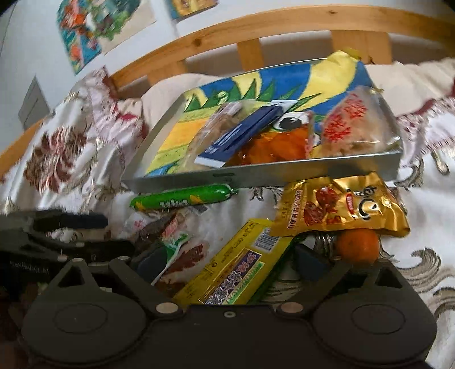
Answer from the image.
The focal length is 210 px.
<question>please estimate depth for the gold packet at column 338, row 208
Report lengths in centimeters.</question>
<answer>The camera is 13.8 cm from the gold packet at column 338, row 208.</answer>
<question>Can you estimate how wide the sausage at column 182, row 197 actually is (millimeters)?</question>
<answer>About 19 mm across.</answer>
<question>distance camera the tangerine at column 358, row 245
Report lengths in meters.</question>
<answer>It's about 0.116 m away.</answer>
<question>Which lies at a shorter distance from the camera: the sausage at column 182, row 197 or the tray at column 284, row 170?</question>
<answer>Pretty sure it's the tray.</answer>
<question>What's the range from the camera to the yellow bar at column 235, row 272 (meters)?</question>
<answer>About 0.140 m.</answer>
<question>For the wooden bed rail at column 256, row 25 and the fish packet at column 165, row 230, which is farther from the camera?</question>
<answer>The wooden bed rail is farther.</answer>
